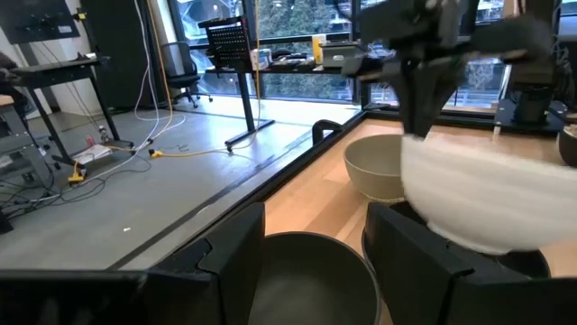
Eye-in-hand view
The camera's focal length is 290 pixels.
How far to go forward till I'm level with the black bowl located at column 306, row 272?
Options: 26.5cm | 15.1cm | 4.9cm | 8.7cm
15.1cm

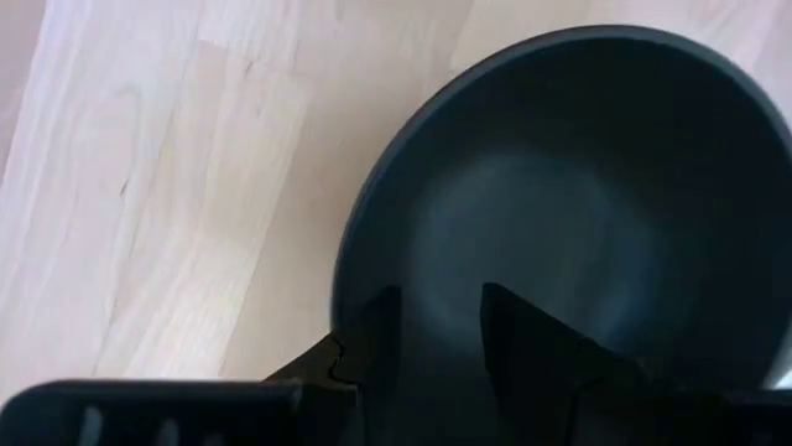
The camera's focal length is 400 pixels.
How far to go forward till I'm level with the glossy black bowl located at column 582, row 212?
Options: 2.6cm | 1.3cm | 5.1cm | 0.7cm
5.1cm

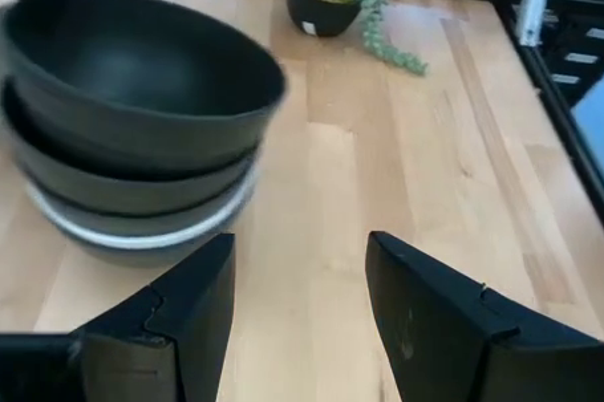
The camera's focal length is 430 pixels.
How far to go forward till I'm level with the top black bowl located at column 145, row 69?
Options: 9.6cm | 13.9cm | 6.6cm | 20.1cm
20.1cm

